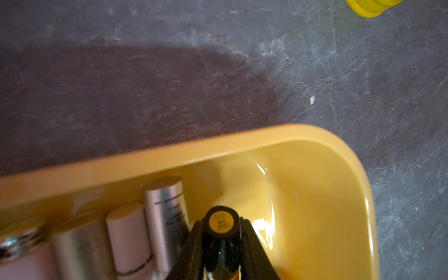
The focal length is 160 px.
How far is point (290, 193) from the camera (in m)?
0.115
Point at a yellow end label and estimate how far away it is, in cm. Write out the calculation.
Location: (221, 221)
Endpoints: (213, 230), (229, 213)
Size in pixels = sqrt((229 - 213)^2 + (230 - 213)^2) = 23 px
True size ≈ 1.2 cm
Distance = focal length * true size / size in pixels = 160 * 1.2 / 23 = 8.3 cm
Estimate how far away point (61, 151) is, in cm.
8.7
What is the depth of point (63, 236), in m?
0.075
